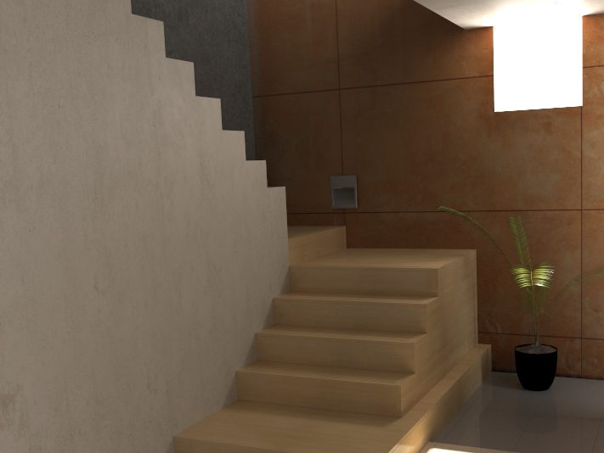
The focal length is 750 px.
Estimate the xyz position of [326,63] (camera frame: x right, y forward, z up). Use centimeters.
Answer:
(20, 598, 128)

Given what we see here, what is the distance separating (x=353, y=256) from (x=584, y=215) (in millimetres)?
1644

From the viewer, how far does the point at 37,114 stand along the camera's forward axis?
3.17 m

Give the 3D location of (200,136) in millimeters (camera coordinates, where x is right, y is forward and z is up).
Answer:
(-561, 4223, 501)

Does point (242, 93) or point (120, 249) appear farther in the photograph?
point (242, 93)

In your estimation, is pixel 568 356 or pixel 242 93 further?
pixel 242 93

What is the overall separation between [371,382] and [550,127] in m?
2.34

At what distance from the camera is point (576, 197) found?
17.1ft

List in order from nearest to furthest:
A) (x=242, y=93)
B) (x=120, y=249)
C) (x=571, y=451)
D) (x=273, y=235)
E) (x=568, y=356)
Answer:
(x=120, y=249)
(x=571, y=451)
(x=273, y=235)
(x=568, y=356)
(x=242, y=93)

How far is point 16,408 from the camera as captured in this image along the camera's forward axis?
9.97 ft

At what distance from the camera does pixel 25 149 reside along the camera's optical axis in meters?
3.10

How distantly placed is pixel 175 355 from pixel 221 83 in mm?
2610

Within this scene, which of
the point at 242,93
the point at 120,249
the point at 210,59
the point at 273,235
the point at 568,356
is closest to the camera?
the point at 120,249

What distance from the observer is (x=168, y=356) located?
3.94 metres

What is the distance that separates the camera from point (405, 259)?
17.1 ft

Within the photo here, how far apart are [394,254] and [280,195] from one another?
103cm

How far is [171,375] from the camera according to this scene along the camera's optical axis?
396 cm

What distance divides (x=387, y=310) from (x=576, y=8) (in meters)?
2.29

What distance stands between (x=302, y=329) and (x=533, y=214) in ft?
6.28

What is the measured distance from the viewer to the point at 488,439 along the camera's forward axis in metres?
4.25

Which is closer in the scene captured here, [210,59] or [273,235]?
[273,235]

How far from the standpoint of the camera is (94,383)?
344 centimetres

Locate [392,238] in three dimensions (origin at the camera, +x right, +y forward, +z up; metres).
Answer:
(0.71, 5.86, -0.10)
